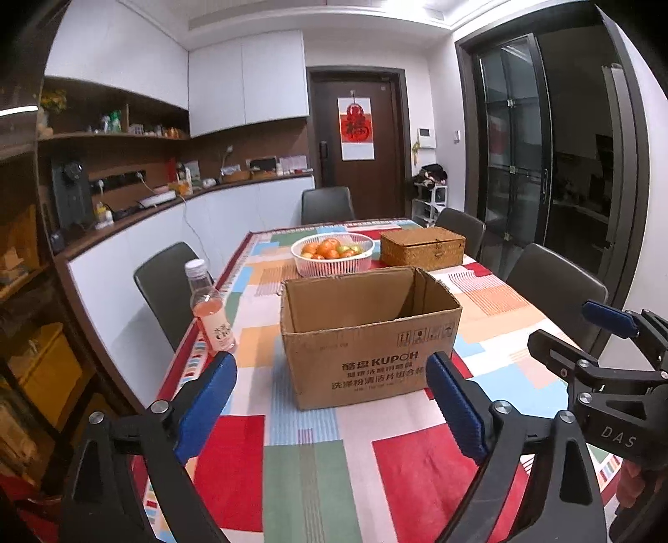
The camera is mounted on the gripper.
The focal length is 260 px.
Query: How far off is pixel <239, 420> from whoever took this picture? Roughly is fine.
Result: 33 centimeters.
Query: Which lies at a shorter distance from the camera: pixel <222, 236> or pixel <366, 239>?
Result: Pixel <366, 239>.
Query: Depth reading at pixel <156, 424>? Roughly is fine.
Result: 6 centimeters.
